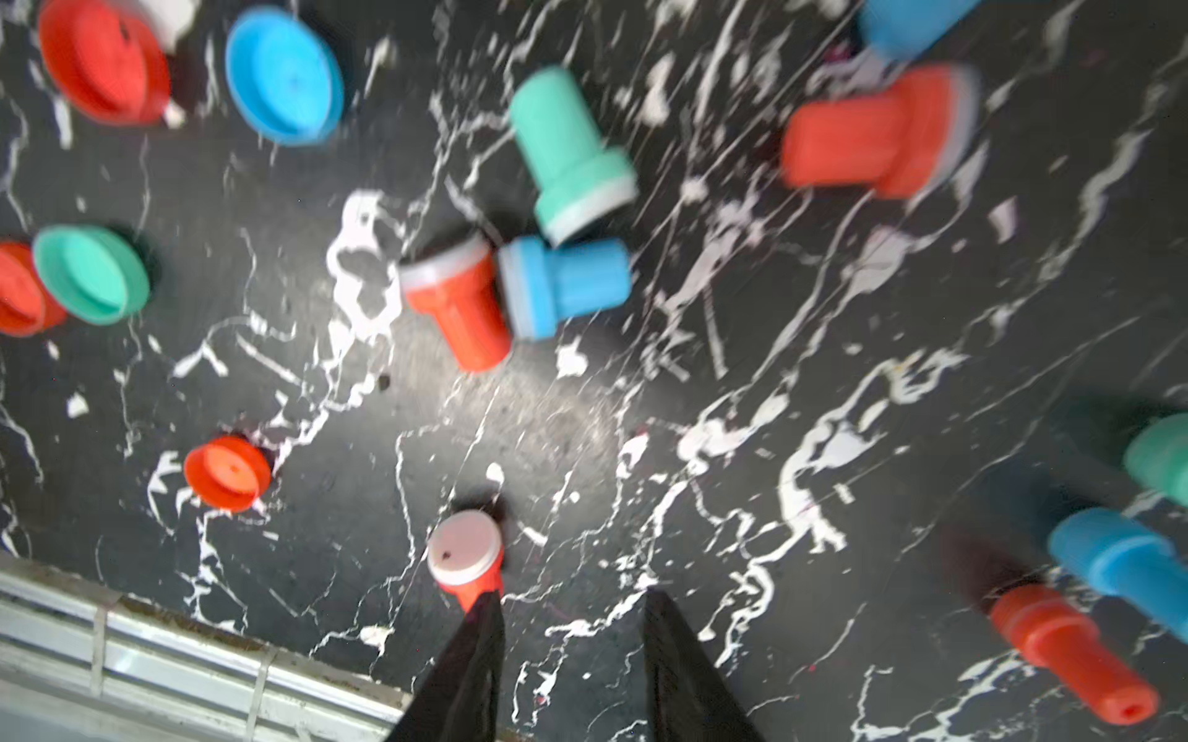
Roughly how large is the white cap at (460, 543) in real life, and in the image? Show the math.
Actual span ≈ 2.4 cm
Opposite edges: (448, 518), (478, 577)
Span in the image = √((478 - 448)² + (577 - 518)²) = 66 px
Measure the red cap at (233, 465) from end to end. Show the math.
Actual span ≈ 2.9 cm
Opposite edges: (201, 498), (253, 446)
Span in the image = √((253 - 201)² + (498 - 446)²) = 74 px
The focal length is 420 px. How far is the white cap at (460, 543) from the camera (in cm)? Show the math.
Distance from the camera = focal length · actual span / span in the image = 420 · 2.4 / 66 = 15.3 cm
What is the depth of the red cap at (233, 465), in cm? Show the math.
Distance from the camera = focal length · actual span / span in the image = 420 · 2.9 / 74 = 16.5 cm
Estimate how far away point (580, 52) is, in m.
0.11
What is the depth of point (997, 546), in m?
0.16
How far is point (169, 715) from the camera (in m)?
0.21
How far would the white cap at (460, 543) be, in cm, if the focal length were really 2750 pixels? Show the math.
Distance from the camera = focal length · actual span / span in the image = 2750 · 2.4 / 66 = 100.0 cm
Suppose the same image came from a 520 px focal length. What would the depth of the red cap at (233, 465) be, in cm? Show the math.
Distance from the camera = focal length · actual span / span in the image = 520 · 2.9 / 74 = 20.4 cm
